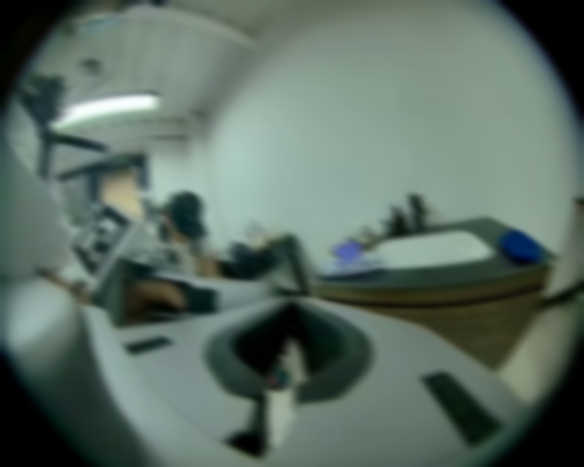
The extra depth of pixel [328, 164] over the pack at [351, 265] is 347mm.
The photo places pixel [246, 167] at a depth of 1196mm.
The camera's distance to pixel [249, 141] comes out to 1094mm.
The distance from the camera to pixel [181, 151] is 1503mm.
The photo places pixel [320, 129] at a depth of 727mm.
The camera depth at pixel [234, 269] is 737mm.
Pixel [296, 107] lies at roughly 763mm from the camera.
